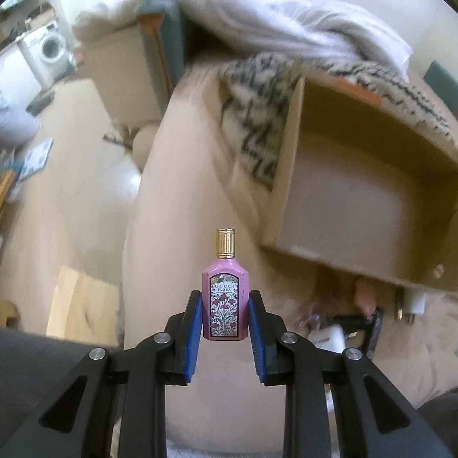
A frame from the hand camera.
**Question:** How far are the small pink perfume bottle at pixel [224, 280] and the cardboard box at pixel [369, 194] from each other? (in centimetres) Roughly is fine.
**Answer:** Close to 29 cm.

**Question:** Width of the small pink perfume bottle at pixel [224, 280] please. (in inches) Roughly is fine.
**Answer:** It's about 1 in across.

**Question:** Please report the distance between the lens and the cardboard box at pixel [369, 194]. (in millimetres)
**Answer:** It's 273 mm away.

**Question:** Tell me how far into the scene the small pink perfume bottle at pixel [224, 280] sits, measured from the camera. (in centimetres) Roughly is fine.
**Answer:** Approximately 11 cm.

